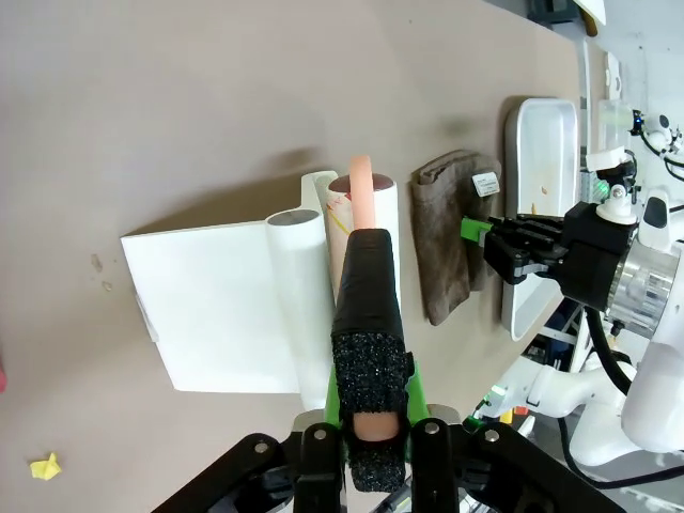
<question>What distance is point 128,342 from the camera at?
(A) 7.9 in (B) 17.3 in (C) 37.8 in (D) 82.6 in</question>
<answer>A</answer>
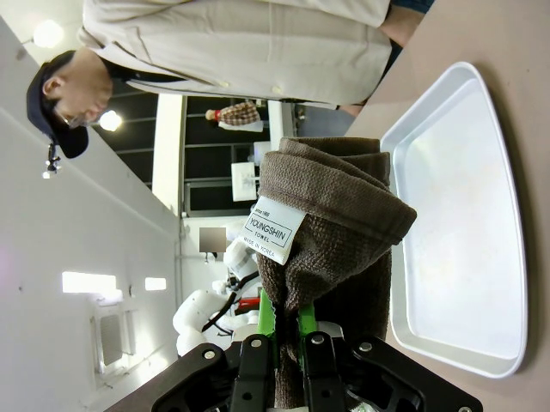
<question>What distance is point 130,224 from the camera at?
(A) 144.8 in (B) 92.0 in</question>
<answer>A</answer>
